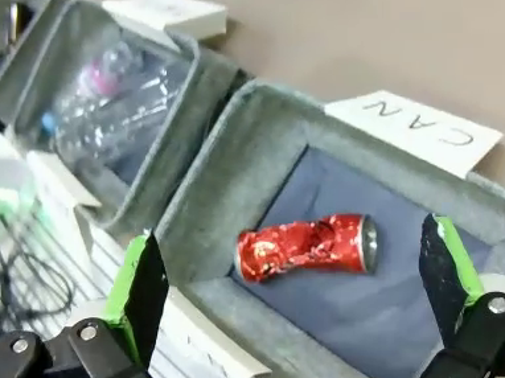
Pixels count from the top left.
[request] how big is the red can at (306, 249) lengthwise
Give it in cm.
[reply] approximately 12.8 cm
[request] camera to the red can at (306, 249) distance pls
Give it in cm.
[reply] approximately 41.9 cm
